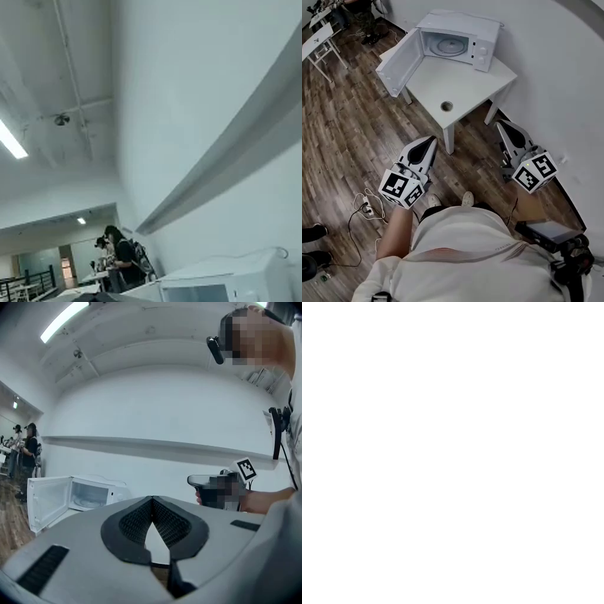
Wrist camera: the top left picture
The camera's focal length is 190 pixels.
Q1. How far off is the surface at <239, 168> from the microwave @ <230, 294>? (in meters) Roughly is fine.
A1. about 0.58 m

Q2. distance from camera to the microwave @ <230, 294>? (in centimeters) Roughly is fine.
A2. about 48 cm

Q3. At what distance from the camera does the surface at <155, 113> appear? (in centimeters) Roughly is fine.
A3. about 134 cm

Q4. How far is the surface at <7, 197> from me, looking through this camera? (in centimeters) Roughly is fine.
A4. about 298 cm

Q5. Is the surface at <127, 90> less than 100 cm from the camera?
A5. no

